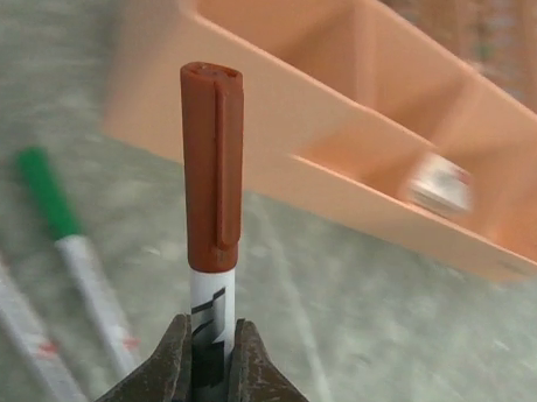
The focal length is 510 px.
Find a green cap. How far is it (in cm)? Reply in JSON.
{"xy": [32, 157], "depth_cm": 20.1}
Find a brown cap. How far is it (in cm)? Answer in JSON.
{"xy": [211, 82], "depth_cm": 8.9}
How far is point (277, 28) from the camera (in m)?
0.239
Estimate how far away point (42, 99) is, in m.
0.220
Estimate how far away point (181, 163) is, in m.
0.252
